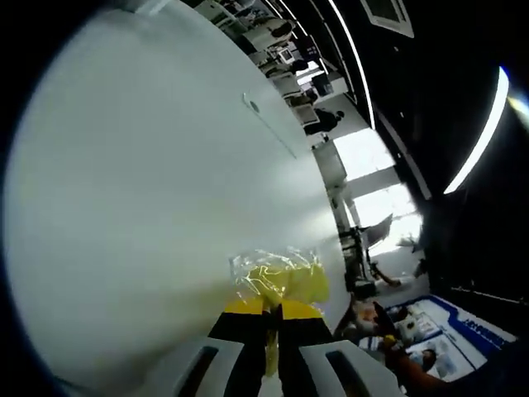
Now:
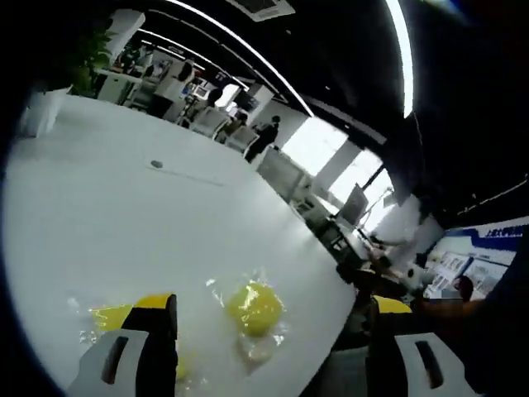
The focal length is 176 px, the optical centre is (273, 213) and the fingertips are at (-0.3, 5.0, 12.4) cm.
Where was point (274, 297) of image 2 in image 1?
[322, 279]
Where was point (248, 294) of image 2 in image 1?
[311, 270]
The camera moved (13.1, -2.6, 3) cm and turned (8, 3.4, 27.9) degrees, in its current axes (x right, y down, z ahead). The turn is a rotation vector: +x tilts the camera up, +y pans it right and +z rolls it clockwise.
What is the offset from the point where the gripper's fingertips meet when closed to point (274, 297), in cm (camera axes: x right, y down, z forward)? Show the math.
In image 1: (322, 279)
Lens distortion: too large to triangulate
Depth ≈ 27.3 cm
Right of the camera ≈ 0.2 cm
Down from the camera ≈ 14.1 cm
From the fingertips = (right, down, depth) − fingertips = (0.2, 14.1, 27.3) − (-0.3, 5.0, 12.4) = (0.5, 9.1, 14.9) cm
If I closed now, would that point be between the fingertips? no
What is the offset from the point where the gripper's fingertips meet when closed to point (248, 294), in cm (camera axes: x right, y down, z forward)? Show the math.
In image 1: (311, 270)
Lens distortion: too large to triangulate
Depth ≈ 24.1 cm
Right of the camera ≈ -3.7 cm
Down from the camera ≈ 12.1 cm
From the fingertips = (right, down, depth) − fingertips = (-3.7, 12.1, 24.1) − (-0.3, 5.0, 12.4) = (-3.4, 7.1, 11.7) cm
If I closed now, would that point be between the fingertips? no
